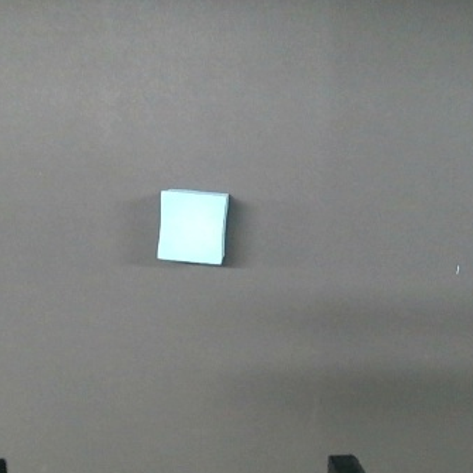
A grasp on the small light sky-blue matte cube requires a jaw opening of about 6 centimetres.
